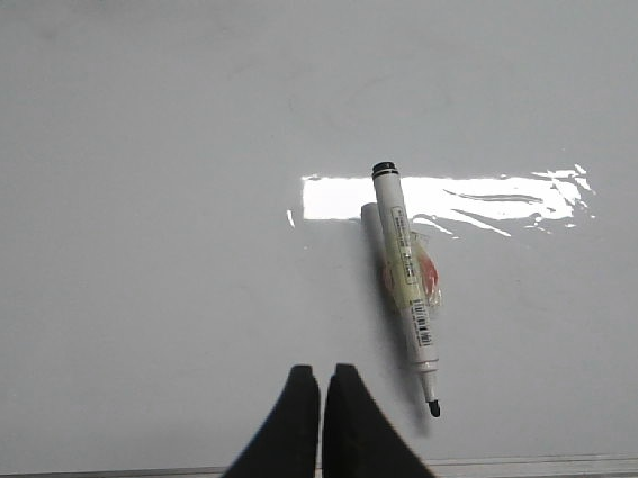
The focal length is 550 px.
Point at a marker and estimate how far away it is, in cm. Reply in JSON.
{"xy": [410, 298], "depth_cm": 28.8}
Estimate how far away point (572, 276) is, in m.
0.326
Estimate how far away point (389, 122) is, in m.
0.357
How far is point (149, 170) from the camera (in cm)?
32.9
